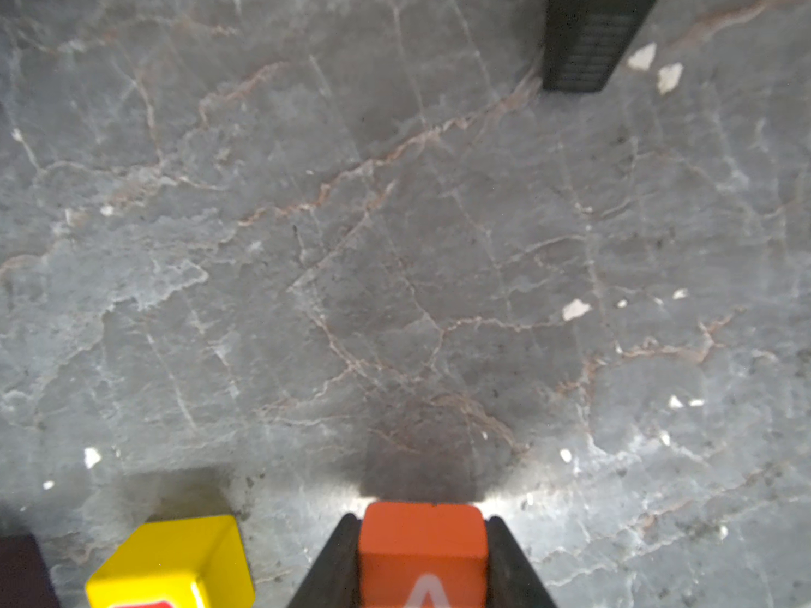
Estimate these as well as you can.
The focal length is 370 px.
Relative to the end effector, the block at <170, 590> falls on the left.
